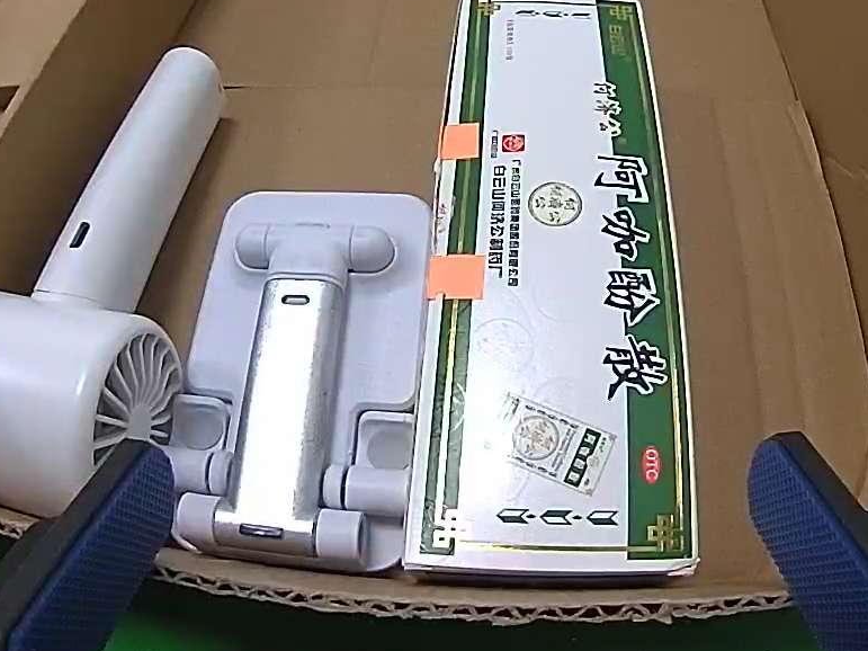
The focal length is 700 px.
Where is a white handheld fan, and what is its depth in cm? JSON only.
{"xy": [63, 314], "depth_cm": 16.5}
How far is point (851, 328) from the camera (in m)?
0.213
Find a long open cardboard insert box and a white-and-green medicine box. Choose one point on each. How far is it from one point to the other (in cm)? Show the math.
Long open cardboard insert box: pixel (29, 89), depth: about 20.4 cm
White-and-green medicine box: pixel (557, 272), depth: about 18.1 cm
Offset in the image plane: about 18.3 cm
Depth offset = 20.4 - 18.1 = 2.3 cm
Straight-line distance = sqrt(offset in the image plane^2 + depth offset^2) = sqrt(18.3^2 + 2.3^2) = 18.4 cm
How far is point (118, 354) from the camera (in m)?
0.160
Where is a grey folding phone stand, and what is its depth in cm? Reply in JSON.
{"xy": [298, 348], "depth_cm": 18.6}
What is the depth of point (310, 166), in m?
0.259
